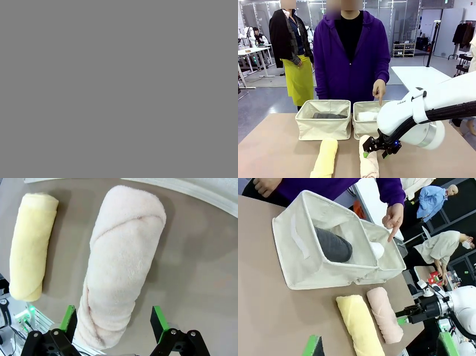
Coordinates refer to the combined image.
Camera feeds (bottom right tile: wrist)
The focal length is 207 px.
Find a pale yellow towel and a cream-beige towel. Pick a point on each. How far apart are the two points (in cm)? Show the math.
Pale yellow towel: pixel (361, 331), depth: about 57.0 cm
Cream-beige towel: pixel (385, 312), depth: about 74.2 cm
Offset in the image plane: about 7.9 cm
Depth offset = 74.2 - 57.0 = 17.2 cm
Distance = sqrt(offset in the image plane^2 + depth offset^2) = sqrt(7.9^2 + 17.2^2) = 18.9 cm
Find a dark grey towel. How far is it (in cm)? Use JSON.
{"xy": [332, 244], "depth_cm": 58.9}
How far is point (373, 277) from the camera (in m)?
0.771
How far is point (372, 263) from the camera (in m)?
0.680
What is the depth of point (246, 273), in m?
0.383
